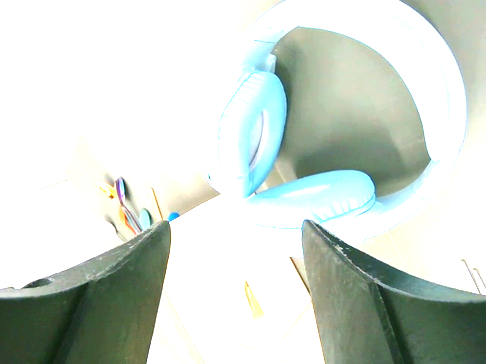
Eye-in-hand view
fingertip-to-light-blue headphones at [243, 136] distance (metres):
0.100
